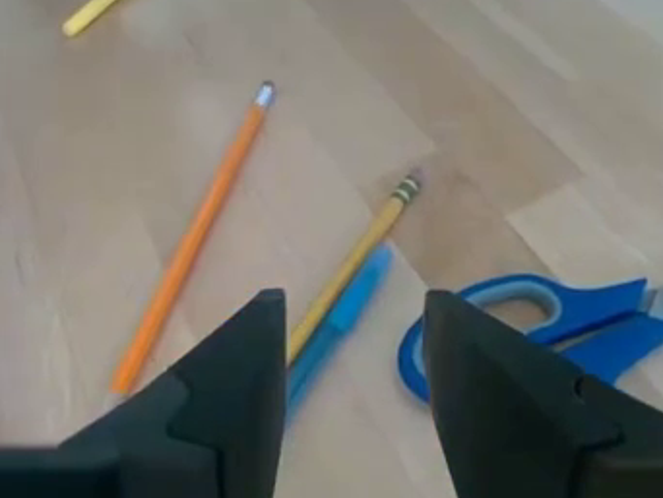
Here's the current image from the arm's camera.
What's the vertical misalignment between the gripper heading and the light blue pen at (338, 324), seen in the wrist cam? down: 6.7 centimetres
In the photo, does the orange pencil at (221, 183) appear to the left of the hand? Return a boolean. true
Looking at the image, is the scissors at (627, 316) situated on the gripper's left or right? right
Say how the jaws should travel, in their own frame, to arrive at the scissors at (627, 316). right: 10.5 centimetres, down: 5.9 centimetres, forward: 10.3 centimetres
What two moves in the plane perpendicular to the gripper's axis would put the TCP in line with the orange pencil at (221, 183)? left: 4.9 centimetres, down: 3.3 centimetres
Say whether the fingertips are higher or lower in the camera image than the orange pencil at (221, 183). lower
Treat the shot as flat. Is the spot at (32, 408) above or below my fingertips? below
